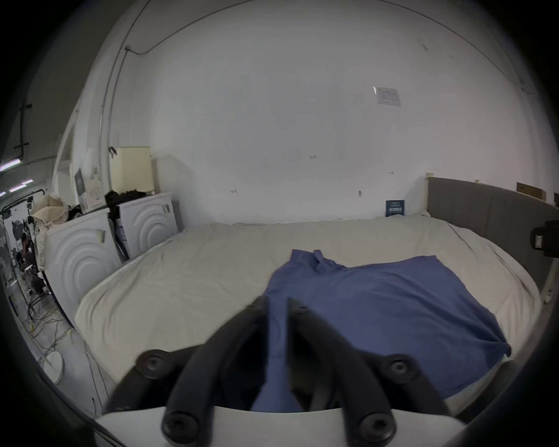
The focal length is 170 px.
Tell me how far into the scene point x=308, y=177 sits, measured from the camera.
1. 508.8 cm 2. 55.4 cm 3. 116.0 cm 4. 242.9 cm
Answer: 3.
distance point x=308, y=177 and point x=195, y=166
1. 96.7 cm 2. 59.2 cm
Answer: 1.
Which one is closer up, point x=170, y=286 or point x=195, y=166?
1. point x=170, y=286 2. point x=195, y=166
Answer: 1.
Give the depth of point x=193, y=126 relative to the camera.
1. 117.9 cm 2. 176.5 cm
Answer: 1.
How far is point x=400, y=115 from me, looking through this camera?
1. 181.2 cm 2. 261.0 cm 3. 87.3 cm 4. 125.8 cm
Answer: 3.
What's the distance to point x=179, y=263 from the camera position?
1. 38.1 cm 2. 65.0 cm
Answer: 2.
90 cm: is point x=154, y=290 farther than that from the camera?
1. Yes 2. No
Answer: 2.
